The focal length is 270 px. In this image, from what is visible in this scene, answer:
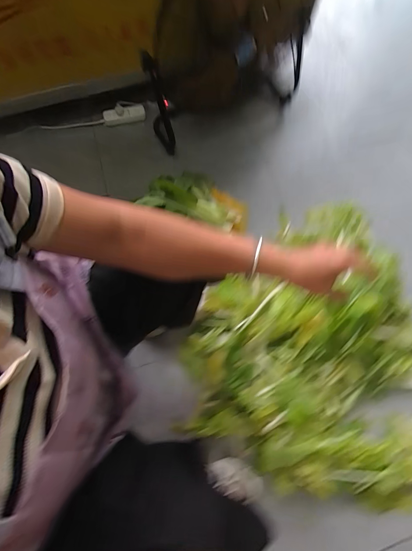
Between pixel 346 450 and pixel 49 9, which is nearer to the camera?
pixel 346 450

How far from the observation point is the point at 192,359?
772 mm

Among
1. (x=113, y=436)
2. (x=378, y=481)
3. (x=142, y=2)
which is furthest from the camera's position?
(x=142, y=2)

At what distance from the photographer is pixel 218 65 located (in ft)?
2.840

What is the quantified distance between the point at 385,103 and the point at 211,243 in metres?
1.507

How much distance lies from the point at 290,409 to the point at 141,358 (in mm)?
419

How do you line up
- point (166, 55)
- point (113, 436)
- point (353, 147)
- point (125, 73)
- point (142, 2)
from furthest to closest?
1. point (353, 147)
2. point (125, 73)
3. point (166, 55)
4. point (142, 2)
5. point (113, 436)

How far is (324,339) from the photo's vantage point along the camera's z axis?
0.719 meters

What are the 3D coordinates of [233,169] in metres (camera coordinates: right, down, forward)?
(0.104, -0.400, 1.050)

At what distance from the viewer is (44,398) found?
9.02 inches

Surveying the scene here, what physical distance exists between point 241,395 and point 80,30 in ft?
3.683

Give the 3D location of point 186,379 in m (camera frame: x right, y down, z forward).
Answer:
(-0.055, 0.287, 0.742)

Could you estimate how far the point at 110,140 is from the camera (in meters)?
1.053

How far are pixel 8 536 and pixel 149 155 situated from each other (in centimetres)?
107.8

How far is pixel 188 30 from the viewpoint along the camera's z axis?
30.43 inches

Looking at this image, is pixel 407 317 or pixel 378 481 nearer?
pixel 378 481

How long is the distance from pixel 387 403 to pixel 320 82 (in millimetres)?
1301

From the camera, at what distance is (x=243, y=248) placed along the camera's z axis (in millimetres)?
334

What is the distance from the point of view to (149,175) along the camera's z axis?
105.2 centimetres

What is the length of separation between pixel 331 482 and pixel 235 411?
0.951ft

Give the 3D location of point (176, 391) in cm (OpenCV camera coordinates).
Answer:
(-7.9, 31.3, 72.5)

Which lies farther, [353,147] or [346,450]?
[353,147]

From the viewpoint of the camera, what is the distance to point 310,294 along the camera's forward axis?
73.6 centimetres
